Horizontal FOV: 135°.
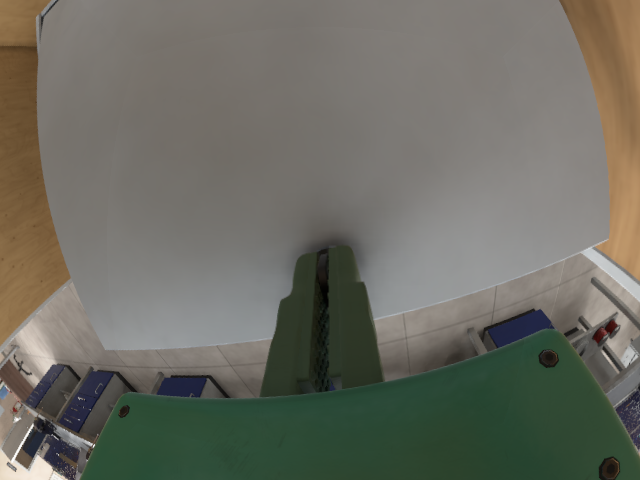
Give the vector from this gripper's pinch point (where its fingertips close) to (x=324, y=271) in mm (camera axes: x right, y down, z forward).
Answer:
(-3, 7, -39)

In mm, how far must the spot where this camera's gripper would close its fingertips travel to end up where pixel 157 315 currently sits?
128

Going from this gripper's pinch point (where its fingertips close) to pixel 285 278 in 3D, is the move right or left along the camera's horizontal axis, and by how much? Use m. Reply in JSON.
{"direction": "left", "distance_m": 0.023}

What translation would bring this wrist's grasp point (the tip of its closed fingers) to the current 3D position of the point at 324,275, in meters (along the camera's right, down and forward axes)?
(-0.003, 0.008, -0.040)

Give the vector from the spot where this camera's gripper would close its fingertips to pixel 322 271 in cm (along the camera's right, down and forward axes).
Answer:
(-0.4, 0.7, -3.9)

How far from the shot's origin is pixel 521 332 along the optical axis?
4.216ft

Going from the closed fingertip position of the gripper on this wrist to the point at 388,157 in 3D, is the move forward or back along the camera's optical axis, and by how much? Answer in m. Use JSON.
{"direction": "back", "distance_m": 0.021}

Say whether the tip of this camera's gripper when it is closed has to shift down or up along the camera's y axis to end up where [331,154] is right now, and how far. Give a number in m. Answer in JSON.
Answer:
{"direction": "up", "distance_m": 0.047}

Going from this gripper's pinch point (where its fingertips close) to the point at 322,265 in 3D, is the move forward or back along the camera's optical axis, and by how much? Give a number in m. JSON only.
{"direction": "back", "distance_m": 0.036}

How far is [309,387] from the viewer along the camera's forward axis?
0.07m

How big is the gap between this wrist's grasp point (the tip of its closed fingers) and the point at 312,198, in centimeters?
3.1

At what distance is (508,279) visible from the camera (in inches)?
5.30

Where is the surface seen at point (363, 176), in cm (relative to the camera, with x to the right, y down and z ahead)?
(2.1, -3.1, 12.8)

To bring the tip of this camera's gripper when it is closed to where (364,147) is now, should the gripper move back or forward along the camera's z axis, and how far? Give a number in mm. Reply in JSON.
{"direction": "back", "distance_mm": 21}

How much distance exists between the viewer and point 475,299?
1.40m

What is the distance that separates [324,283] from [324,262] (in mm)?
11

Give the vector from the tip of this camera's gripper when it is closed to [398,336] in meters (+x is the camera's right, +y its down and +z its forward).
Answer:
(0.470, 0.577, 1.376)

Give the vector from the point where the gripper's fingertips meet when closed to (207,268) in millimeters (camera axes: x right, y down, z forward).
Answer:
(-70, 11, 2)
